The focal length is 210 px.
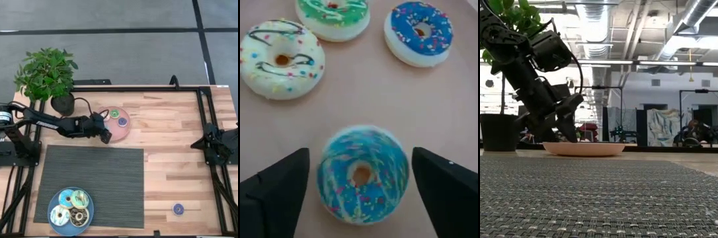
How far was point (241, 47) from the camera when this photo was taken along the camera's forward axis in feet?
0.365

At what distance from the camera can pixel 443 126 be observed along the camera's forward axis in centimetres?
14.6

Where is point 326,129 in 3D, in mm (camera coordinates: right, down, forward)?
(-19, 6, 125)

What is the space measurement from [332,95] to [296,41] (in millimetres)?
37

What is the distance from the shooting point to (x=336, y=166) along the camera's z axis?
0.101 metres

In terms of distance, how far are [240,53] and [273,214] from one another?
8.8 cm

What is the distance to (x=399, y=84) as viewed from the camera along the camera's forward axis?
0.147 m

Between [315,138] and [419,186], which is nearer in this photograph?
[419,186]

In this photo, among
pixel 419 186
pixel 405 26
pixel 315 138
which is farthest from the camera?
pixel 405 26

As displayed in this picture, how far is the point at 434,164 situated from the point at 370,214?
1.48 inches

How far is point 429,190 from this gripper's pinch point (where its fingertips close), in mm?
34

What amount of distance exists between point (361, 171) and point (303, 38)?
0.081 meters

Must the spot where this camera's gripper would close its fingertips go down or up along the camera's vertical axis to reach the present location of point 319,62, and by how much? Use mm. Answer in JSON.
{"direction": "up", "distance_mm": 52}

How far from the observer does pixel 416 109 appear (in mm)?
145

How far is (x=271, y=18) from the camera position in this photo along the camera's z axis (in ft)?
0.426

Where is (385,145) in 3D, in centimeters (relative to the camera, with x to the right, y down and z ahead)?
(1.2, 1.3, 10.5)

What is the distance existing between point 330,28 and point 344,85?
3.6 centimetres

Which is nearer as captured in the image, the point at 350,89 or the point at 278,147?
the point at 278,147

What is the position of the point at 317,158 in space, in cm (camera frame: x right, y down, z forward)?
(-2.3, 2.2, 11.9)

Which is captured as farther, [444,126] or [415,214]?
[444,126]

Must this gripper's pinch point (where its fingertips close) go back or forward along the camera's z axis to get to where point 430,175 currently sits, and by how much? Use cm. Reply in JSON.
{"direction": "back", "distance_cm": 2.0}

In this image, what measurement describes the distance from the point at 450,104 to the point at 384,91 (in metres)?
0.048

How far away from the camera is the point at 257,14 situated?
0.126 metres

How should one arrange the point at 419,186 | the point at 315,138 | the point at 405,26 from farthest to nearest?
the point at 405,26
the point at 315,138
the point at 419,186

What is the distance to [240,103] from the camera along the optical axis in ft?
0.366

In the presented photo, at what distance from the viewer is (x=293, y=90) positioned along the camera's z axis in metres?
0.113

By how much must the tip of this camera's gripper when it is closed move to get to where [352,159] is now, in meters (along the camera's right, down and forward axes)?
(-0.005, -0.001, -0.007)
